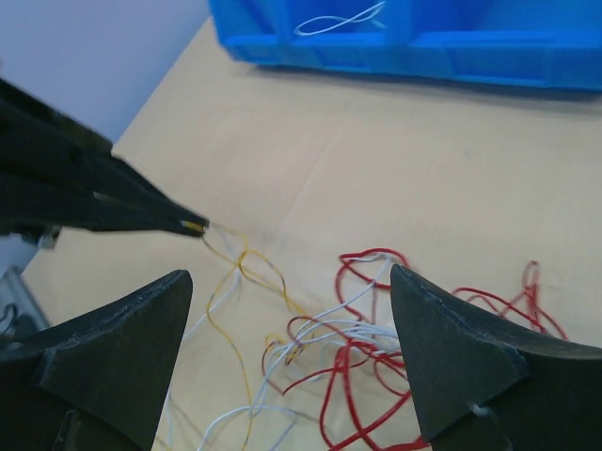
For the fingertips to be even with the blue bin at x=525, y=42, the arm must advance 16 centimeters.
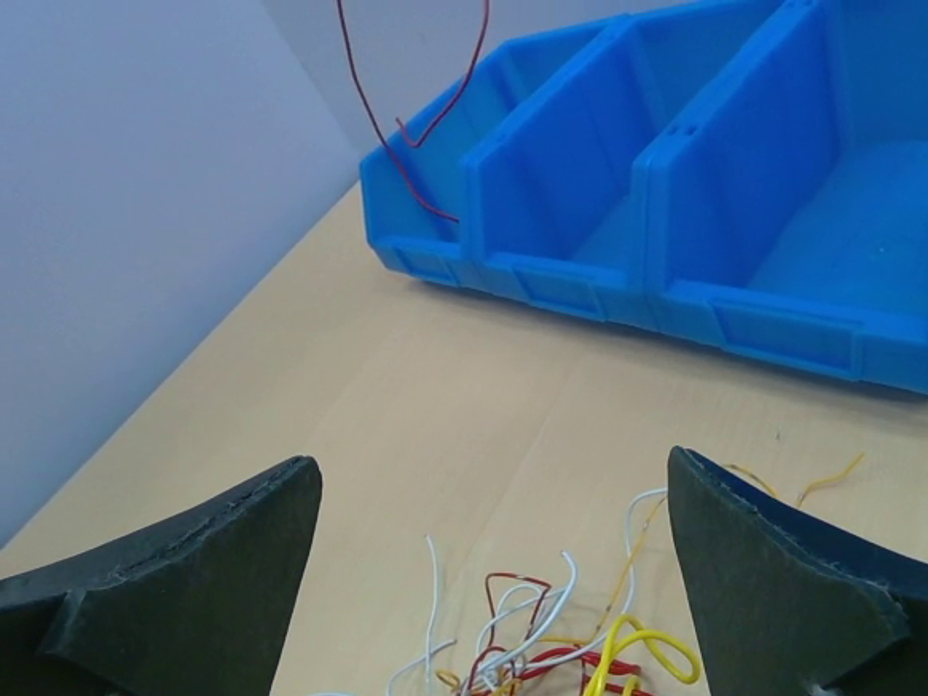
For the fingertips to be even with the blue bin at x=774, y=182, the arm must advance 26 centimeters.
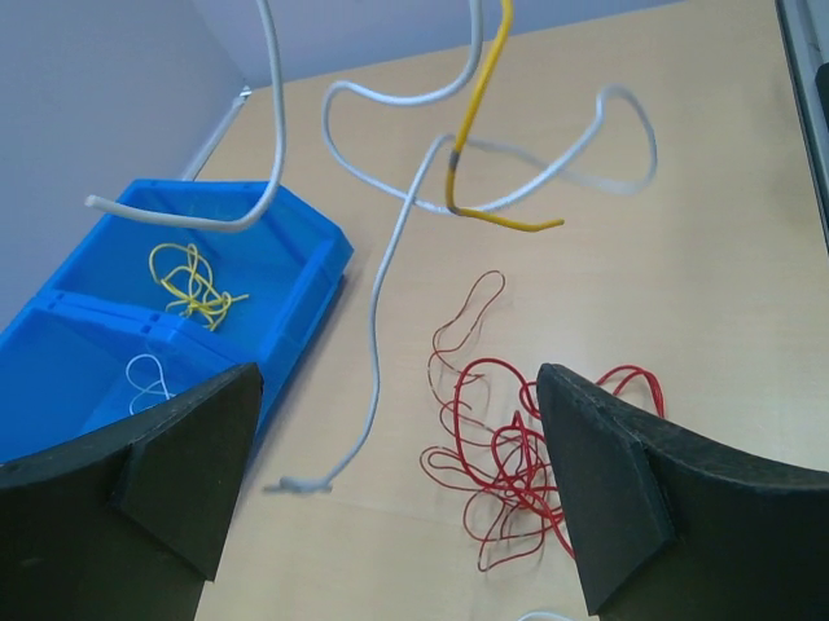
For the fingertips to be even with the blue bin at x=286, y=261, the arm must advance 29 centimeters.
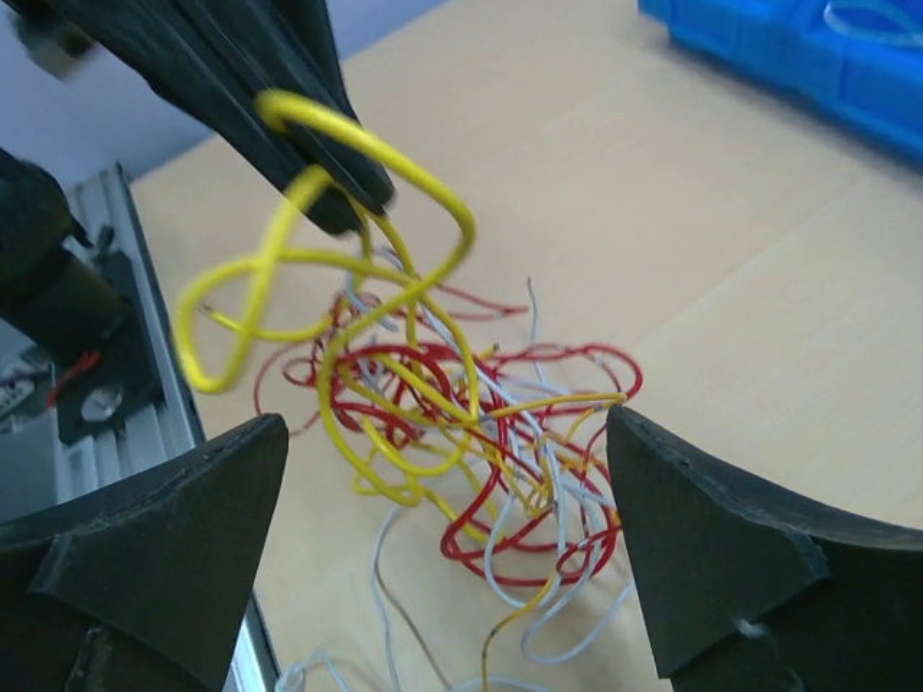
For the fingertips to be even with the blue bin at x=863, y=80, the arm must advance 23 centimeters.
